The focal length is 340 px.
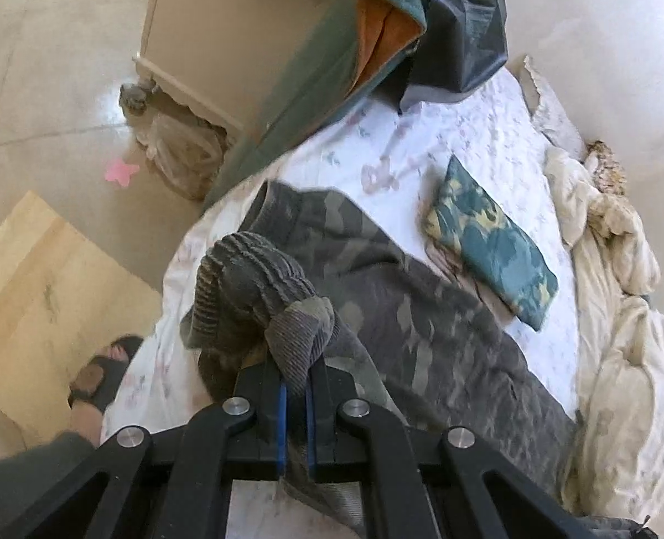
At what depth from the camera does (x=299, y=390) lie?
0.092m

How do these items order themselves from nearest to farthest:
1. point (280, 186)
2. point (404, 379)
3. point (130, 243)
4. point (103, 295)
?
1. point (280, 186)
2. point (404, 379)
3. point (103, 295)
4. point (130, 243)

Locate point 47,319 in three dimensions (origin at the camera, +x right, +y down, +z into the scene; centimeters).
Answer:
(-46.0, 9.1, 41.0)

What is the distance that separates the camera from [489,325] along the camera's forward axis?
440 mm

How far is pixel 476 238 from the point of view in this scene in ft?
1.461

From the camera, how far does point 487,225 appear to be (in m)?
0.454

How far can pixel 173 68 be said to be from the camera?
0.593 m

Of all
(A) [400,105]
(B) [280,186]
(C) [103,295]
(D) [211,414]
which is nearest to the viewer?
(D) [211,414]

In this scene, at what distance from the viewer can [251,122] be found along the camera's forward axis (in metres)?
0.414

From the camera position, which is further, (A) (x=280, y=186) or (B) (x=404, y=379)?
(B) (x=404, y=379)

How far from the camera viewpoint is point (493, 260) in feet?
1.486

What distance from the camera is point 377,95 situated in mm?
406

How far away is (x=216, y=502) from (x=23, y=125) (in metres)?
0.935

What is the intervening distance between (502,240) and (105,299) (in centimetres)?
63.6

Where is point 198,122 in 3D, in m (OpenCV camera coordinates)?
(-0.301, -0.340, 0.690)

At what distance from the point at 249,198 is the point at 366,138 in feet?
0.535

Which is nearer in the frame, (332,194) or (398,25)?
(398,25)

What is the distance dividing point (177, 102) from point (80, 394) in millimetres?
675

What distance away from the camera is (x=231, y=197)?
40.3 cm

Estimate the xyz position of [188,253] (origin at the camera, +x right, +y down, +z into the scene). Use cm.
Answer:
(-18.8, -2.0, 42.0)

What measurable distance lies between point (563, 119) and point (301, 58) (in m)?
1.334

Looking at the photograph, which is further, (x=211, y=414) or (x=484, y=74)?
(x=484, y=74)

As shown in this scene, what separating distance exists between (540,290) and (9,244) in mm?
906
